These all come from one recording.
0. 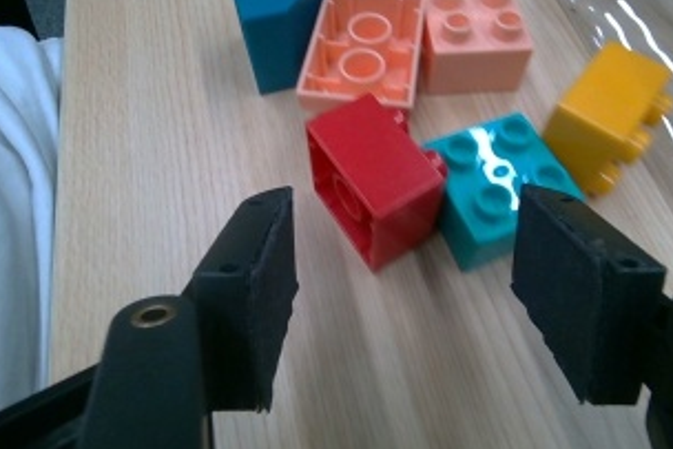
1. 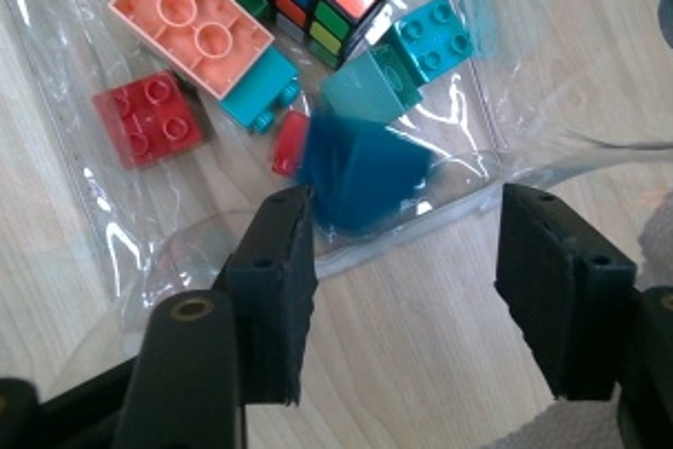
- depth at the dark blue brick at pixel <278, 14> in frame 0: 5 in
